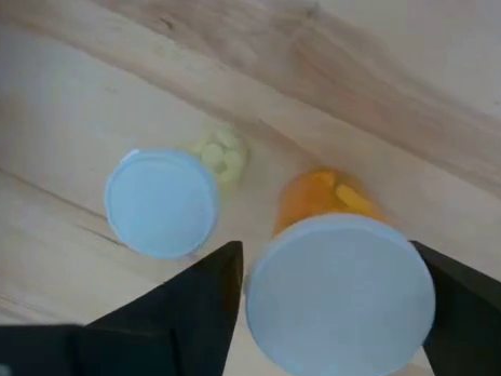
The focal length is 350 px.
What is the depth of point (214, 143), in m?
0.14
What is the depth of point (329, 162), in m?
0.14
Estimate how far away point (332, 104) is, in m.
0.13
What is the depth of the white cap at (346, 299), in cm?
7.9
